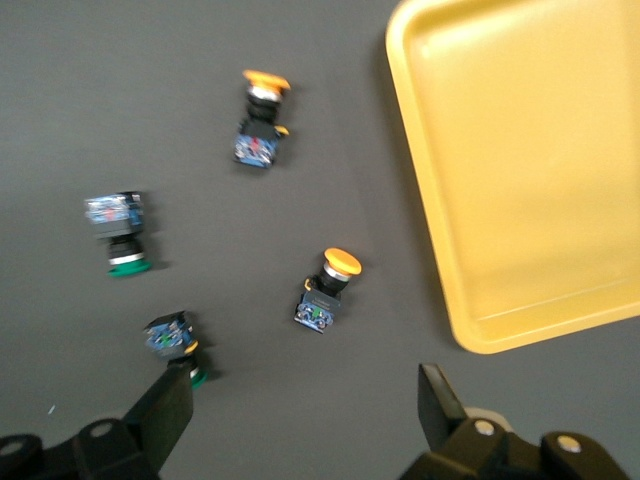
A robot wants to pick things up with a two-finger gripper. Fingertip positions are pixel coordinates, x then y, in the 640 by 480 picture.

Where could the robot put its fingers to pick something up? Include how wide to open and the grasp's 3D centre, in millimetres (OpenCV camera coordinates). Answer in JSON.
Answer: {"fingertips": [[233, 116], [300, 130]], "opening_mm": 61, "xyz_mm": [-51, -107, 352]}

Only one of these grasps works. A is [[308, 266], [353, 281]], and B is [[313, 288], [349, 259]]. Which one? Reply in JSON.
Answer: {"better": "A", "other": "too_narrow"}

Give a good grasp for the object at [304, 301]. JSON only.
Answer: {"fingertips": [[298, 274], [349, 297]]}

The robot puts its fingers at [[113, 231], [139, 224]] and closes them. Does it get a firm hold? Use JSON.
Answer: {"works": false, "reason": "too_narrow"}

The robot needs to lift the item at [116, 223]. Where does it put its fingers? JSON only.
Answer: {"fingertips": [[88, 219], [153, 207]]}

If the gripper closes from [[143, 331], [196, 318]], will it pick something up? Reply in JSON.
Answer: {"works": true}

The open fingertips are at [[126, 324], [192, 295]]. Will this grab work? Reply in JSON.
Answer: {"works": false, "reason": "slips"}

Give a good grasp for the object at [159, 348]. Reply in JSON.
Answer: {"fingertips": [[144, 348], [206, 316]]}

